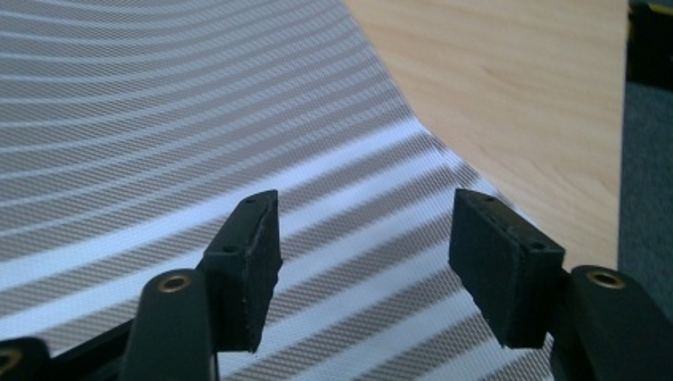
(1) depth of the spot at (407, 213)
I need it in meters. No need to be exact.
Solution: 0.17 meters
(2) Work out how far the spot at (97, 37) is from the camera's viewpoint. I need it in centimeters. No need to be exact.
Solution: 21 centimeters
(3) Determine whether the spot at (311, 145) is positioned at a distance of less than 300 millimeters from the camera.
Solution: Yes
